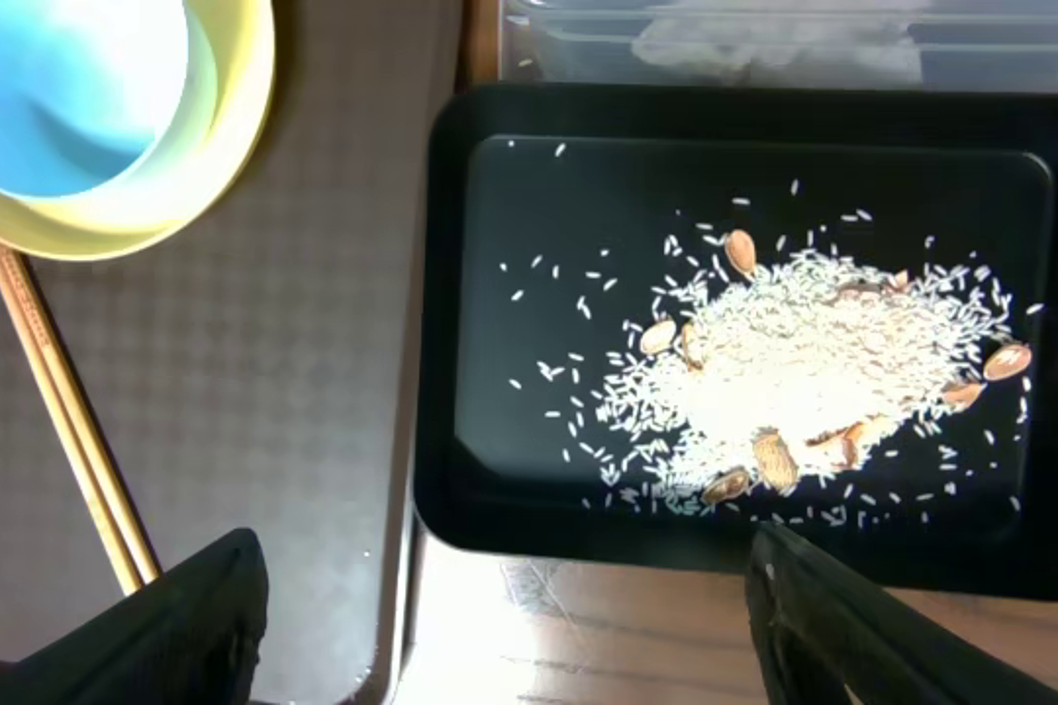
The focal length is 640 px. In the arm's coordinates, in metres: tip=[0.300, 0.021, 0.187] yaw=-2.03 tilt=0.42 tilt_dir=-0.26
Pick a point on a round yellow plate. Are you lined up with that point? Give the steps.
Round yellow plate: at (49, 234)
Where the gripper would land: (533, 417)
Error right in the picture ≈ -0.226 m
Error up in the picture ≈ 0.083 m
Picture right, in the arm's axes = (cos(yaw), sin(yaw)) = (cos(-2.03), sin(-2.03)) = (-0.443, -0.896)
Picture up, in the arm's axes = (-sin(yaw), cos(yaw)) = (0.896, -0.443)
Move = error right * picture right + error up * picture up = -0.226 * (-0.443, -0.896) + 0.083 * (0.896, -0.443) = (0.174, 0.166) m
Target = tip + move = (0.300, 0.021) + (0.174, 0.166) = (0.474, 0.187) m
Length of the move = sqrt(0.174^2 + 0.166^2) = 0.240 m
Lined up (within 0.02 m)? 0.240 >= 0.02, so no
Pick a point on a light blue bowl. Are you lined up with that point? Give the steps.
Light blue bowl: at (49, 77)
Where the gripper would land: (533, 417)
Error right in the picture ≈ -0.227 m
Error up in the picture ≈ 0.157 m
Picture right, in the arm's axes = (cos(yaw), sin(yaw)) = (cos(-2.03), sin(-2.03)) = (-0.443, -0.896)
Picture up, in the arm's axes = (-sin(yaw), cos(yaw)) = (0.896, -0.443)
Move = error right * picture right + error up * picture up = -0.227 * (-0.443, -0.896) + 0.157 * (0.896, -0.443) = (0.241, 0.134) m
Target = tip + move = (0.300, 0.021) + (0.241, 0.134) = (0.541, 0.155) m
Length of the move = sqrt(0.241^2 + 0.134^2) = 0.276 m
Lined up (within 0.02 m)? 0.276 >= 0.02, so no
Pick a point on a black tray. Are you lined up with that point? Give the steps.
Black tray: at (990, 173)
Where the gripper would land: (533, 417)
Error right in the picture ≈ 0.193 m
Error up in the picture ≈ 0.108 m
Picture right, in the arm's axes = (cos(yaw), sin(yaw)) = (cos(-2.03), sin(-2.03)) = (-0.443, -0.896)
Picture up, in the arm's axes = (-sin(yaw), cos(yaw)) = (0.896, -0.443)
Move = error right * picture right + error up * picture up = 0.193 * (-0.443, -0.896) + 0.108 * (0.896, -0.443) = (0.011, -0.221) m
Target = tip + move = (0.300, 0.021) + (0.011, -0.221) = (0.311, -0.200) m
Length of the move = sqrt(0.011^2 + (-0.221)^2) = 0.221 m
Lined up (within 0.02 m)? 0.221 >= 0.02, so no
